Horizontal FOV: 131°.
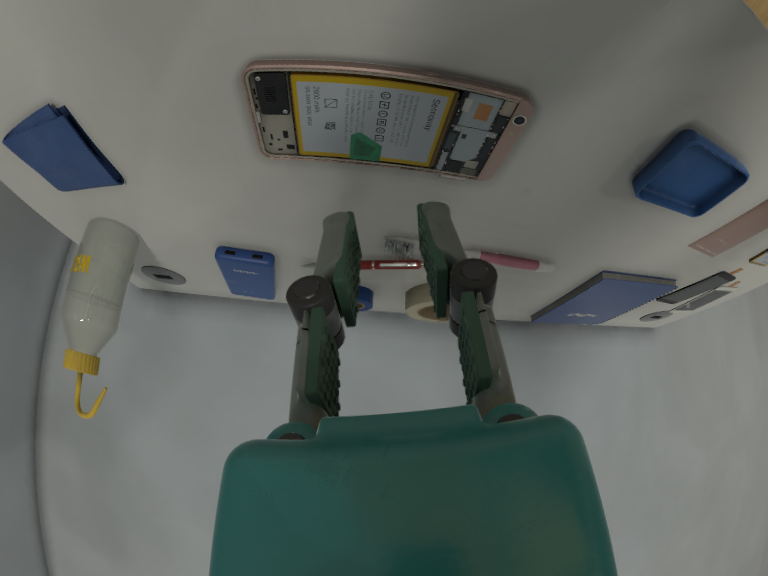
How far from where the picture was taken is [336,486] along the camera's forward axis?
4.8 centimetres

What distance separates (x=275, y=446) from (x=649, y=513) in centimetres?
88.1

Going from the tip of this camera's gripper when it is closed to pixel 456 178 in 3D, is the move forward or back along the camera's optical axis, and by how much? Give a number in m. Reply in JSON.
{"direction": "forward", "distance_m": 0.075}

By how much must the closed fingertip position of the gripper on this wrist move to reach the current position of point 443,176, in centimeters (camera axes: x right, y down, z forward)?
(3.7, -5.8, 7.4)

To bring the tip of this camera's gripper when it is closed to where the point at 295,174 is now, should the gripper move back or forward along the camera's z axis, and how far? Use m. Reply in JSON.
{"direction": "forward", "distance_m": 0.086}

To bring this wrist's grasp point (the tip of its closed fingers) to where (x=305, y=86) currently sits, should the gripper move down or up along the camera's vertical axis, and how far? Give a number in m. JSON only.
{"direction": "up", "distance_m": 0.084}

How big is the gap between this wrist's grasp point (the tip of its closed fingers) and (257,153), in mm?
129

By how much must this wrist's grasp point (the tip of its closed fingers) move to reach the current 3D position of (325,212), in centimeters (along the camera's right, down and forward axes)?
(-5.0, -4.7, 13.4)

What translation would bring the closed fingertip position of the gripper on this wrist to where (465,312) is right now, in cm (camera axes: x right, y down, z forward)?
(2.0, 2.2, -4.4)

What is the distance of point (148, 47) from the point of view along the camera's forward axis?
0.110 meters

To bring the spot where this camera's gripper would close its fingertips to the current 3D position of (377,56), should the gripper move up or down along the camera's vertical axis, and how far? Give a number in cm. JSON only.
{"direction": "up", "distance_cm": 9.3}

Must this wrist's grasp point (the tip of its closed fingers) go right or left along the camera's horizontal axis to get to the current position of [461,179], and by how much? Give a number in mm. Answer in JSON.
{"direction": "right", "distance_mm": 49}

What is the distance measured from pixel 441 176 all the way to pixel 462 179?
0.047 feet

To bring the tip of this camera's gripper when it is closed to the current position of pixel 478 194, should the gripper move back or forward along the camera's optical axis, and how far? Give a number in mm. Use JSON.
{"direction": "forward", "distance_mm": 98}

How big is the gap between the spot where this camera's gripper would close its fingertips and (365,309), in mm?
338

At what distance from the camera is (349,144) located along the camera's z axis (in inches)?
7.21

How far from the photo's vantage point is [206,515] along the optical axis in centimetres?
40.5

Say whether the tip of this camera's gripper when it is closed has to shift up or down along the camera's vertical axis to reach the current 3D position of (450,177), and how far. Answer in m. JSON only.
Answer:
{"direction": "up", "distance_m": 0.057}

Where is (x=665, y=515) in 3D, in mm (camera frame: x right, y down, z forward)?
(665, 538, 463)
